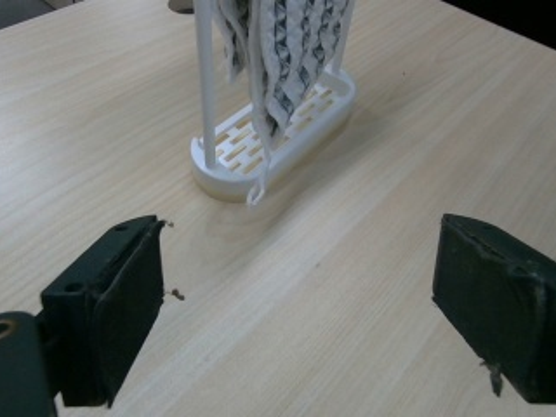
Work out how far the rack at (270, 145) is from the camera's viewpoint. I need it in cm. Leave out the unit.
23.5

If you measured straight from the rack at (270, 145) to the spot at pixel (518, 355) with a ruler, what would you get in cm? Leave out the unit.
18.6

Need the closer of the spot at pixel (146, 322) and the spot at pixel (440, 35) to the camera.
spot at pixel (146, 322)

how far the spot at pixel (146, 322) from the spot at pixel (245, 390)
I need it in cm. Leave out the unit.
13.8

